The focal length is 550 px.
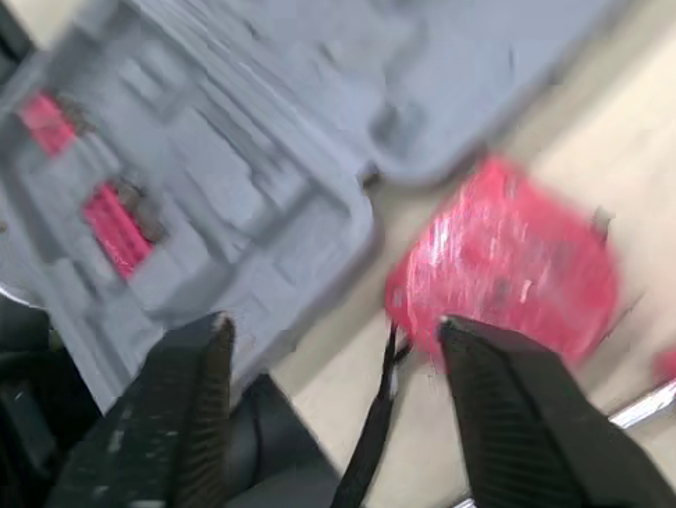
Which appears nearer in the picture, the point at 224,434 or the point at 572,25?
the point at 224,434

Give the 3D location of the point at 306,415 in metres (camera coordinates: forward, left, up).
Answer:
(0.174, 0.010, -0.053)

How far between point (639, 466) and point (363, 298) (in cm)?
12.0

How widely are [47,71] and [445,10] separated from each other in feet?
0.644

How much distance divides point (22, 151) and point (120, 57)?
71 mm

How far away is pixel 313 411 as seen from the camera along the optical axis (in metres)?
0.174

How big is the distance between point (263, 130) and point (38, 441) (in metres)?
0.152

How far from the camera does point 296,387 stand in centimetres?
17.8

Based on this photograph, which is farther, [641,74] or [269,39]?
[269,39]

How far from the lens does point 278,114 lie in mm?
192

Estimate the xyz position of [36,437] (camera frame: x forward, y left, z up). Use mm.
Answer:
(205, 121, -74)

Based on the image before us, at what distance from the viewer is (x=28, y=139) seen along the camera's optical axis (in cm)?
26.5

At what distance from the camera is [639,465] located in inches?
2.45

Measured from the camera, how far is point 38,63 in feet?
0.869

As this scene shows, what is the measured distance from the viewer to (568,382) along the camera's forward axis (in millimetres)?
74

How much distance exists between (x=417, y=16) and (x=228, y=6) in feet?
0.282

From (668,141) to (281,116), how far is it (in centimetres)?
11.8

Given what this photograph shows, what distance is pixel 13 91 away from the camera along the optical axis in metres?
0.266

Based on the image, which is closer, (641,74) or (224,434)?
(224,434)

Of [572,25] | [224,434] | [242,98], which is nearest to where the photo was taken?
[224,434]

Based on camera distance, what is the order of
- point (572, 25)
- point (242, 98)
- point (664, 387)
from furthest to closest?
point (242, 98) > point (572, 25) > point (664, 387)

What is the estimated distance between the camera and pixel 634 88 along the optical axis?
167 mm

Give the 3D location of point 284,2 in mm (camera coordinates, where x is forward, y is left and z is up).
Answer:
(221, 22, 100)
